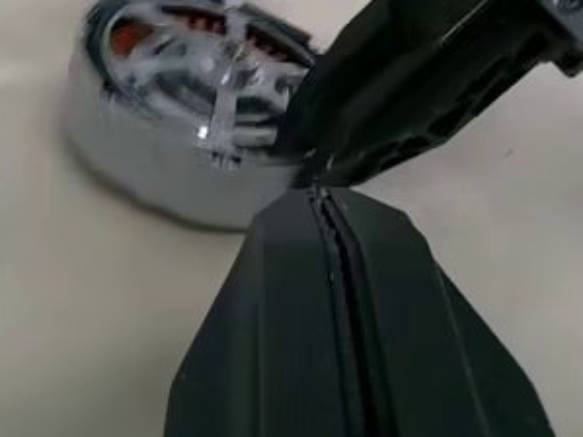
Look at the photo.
Question: the camera and the surface at (x=174, y=49) less than 20 inches apart? (Y/N)
Answer: Y

Question: Tell me how far into the scene the surface at (x=139, y=147) sits, measured from the camera. Roughly is fine.
Answer: That's 8 inches.

Question: Pick the farther one: the surface at (x=312, y=326) or the surface at (x=178, y=246).
Answer: The surface at (x=178, y=246) is the more distant one.

Question: Say which is nearer to the lens: the surface at (x=418, y=24) or the surface at (x=408, y=281).
Answer: The surface at (x=408, y=281) is closer.

Question: What's the depth to the surface at (x=186, y=371)? Roughly is fine.
Answer: The depth is 3 inches.

Question: Measure how far the surface at (x=418, y=24) and the surface at (x=186, y=371) are from each other. Roughly is fine.
Answer: Around 5 inches, point to point.

